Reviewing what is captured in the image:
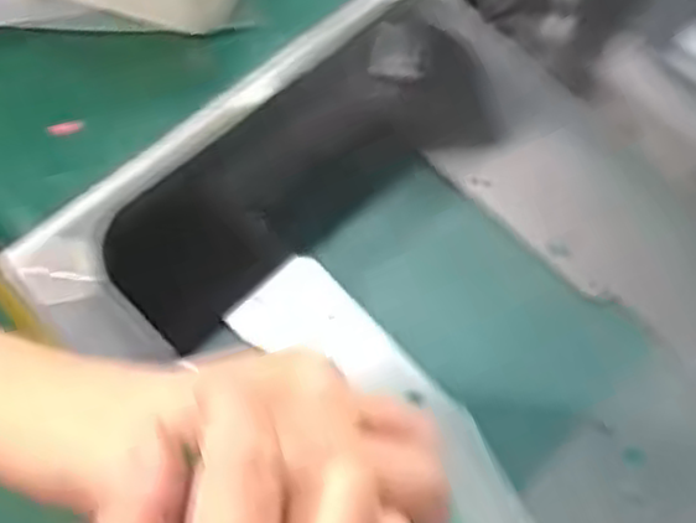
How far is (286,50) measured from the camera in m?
0.619

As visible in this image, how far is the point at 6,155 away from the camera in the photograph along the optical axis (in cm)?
66.3

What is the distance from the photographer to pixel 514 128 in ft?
2.161

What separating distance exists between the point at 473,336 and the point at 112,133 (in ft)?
1.029

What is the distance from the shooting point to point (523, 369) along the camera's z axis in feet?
2.015

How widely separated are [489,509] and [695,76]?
0.366 metres

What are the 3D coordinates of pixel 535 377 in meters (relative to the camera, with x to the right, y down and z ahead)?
(0.133, 0.080, 0.616)

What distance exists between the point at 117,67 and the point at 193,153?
212mm

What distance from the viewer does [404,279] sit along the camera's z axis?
24.34 inches

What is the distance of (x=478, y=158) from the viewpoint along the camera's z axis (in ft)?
2.189

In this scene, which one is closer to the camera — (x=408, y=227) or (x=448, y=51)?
(x=408, y=227)

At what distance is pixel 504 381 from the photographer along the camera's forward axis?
0.618 metres

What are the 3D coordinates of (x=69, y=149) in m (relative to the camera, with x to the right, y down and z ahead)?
(-0.213, -0.087, 0.663)

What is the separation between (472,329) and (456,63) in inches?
9.33

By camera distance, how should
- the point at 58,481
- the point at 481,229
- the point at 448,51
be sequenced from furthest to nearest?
the point at 448,51 → the point at 481,229 → the point at 58,481

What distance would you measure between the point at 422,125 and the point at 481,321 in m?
0.203

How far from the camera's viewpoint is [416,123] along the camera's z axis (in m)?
0.731

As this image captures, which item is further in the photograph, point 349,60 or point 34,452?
point 349,60

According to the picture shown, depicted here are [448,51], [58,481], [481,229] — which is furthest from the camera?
[448,51]

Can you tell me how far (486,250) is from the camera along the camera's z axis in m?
0.605

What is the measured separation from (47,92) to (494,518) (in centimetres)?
46.5

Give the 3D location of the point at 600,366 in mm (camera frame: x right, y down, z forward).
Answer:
(177, 72, 611)
